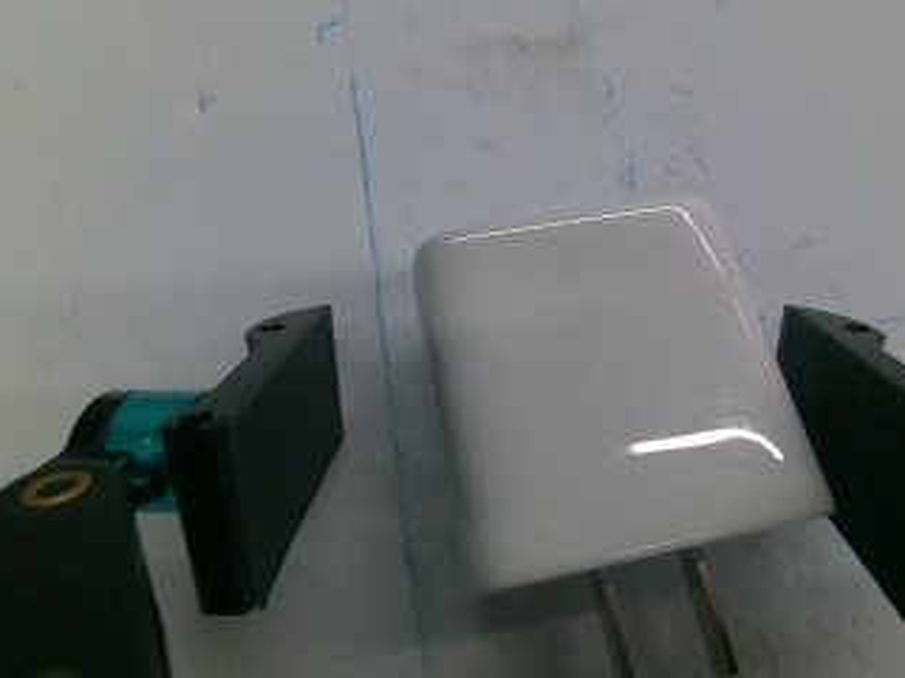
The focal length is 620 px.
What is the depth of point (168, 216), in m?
0.122
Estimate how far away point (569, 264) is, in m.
0.086
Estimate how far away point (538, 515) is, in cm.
7.3
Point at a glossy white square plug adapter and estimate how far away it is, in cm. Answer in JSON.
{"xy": [626, 444], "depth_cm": 7.6}
